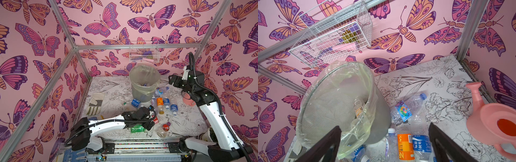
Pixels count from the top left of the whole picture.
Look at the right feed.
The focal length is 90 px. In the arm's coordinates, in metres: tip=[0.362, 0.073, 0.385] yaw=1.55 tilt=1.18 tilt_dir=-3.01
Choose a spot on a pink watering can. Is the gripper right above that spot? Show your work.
Pink watering can: at (488, 119)
Where the gripper would land: (416, 152)
Offset right in the image ≈ 0.218 m
Offset up in the image ≈ 0.064 m
Image right, in the arm's axes = (cos(yaw), sin(yaw)) = (cos(1.55), sin(1.55)) = (0.021, 1.000)
Image up, in the arm's axes = (-sin(yaw), cos(yaw)) = (-1.000, 0.021)
Move = offset right × image right + offset up × image up = 0.218 × (0.021, 1.000) + 0.064 × (-1.000, 0.021) = (-0.059, 0.219) m
Goal = tip + move = (0.362, 0.073) + (-0.059, 0.219) = (0.303, 0.292) m
Distance to move = √((-0.059)² + 0.219²) = 0.227 m
Lined up (within 0.02 m)? 0.227 ≥ 0.02, so no
